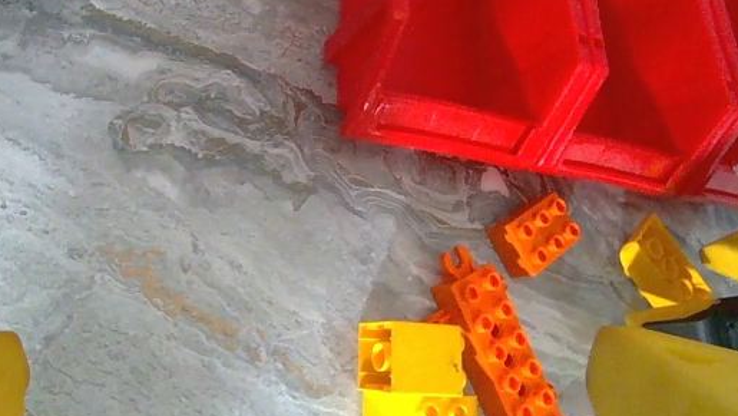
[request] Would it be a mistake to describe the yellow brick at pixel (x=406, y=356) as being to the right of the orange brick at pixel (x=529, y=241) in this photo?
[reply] yes
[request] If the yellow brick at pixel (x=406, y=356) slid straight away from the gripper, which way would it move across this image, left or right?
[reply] right
